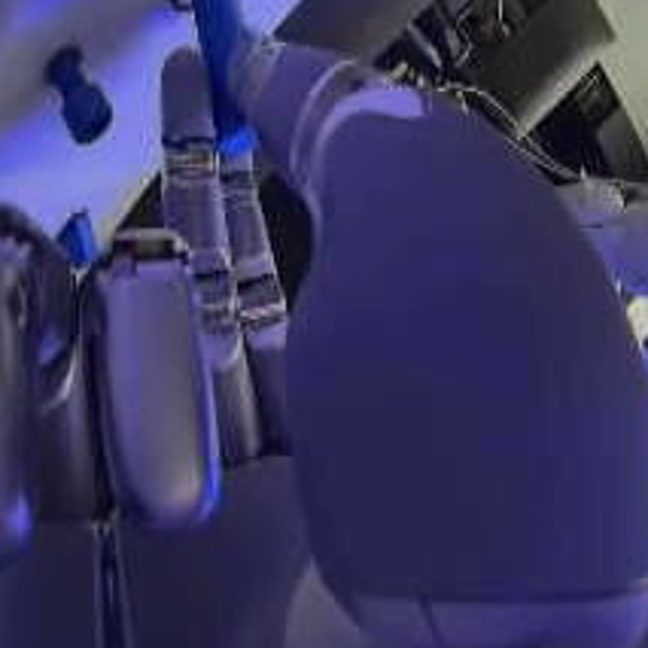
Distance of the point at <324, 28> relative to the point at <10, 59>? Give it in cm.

26 centimeters

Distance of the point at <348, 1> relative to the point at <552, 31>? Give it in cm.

128 centimeters

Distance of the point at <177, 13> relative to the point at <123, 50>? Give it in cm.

2 centimeters

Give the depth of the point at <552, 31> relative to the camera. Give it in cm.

Maybe 112 centimeters.

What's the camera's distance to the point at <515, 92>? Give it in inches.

Close to 49 inches.

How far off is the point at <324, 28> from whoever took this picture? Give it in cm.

Close to 28 centimeters.

